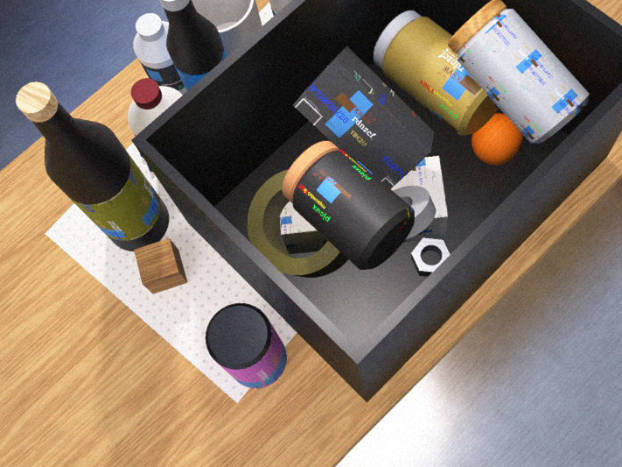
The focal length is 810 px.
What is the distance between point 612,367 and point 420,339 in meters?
0.88

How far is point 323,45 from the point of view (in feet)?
2.93

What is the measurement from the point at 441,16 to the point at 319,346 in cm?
43.7

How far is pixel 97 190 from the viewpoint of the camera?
2.624 ft

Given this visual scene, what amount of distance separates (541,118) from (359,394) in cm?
34.6

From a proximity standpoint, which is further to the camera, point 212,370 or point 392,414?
point 392,414

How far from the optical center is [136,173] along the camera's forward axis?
855mm

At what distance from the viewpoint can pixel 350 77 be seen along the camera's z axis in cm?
78.3

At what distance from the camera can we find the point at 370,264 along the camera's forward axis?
0.75 m

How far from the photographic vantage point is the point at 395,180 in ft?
2.68

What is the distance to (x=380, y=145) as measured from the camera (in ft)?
2.64

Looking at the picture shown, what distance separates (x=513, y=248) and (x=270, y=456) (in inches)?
13.68

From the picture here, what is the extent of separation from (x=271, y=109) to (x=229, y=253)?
0.18 meters

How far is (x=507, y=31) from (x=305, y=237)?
0.30 metres

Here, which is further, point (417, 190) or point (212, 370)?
point (212, 370)

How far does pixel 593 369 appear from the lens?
1571mm

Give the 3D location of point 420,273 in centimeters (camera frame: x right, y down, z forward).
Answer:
(12.2, 4.5, 90.9)

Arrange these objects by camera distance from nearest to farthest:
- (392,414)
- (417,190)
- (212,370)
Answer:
(417,190), (212,370), (392,414)

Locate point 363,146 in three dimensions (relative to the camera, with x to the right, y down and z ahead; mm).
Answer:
(52, -86, 809)

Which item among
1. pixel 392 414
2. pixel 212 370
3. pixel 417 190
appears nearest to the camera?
pixel 417 190

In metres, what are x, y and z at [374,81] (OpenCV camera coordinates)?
(0.065, -0.154, 0.826)

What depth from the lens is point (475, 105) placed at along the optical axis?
850mm
